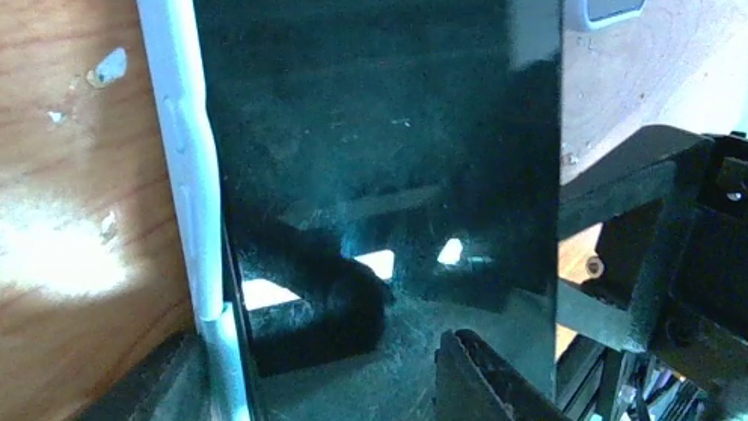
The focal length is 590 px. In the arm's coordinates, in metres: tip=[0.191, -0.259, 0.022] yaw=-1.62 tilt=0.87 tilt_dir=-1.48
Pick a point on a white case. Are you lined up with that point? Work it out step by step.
White case: pixel (160, 14)
Spot straight below the gripper: (321, 367)
Offset right in the image: about -0.018 m
Offset up in the image: about 0.056 m
Image right, in the arm's axes = (cos(yaw), sin(yaw)) = (cos(-1.62), sin(-1.62)) = (-0.049, -0.999)
Image up, in the arm's axes = (-sin(yaw), cos(yaw)) = (0.999, -0.049)
Move = offset right * image right + offset up * image up = -0.018 * (-0.049, -0.999) + 0.056 * (0.999, -0.049) = (0.057, 0.015) m
Target = tip + move = (0.191, -0.259) + (0.057, 0.015) = (0.248, -0.244) m
Distance to move = sqrt(0.057^2 + 0.015^2) = 0.059 m
Lined up (within 0.02 m)? 0.059 >= 0.02, so no
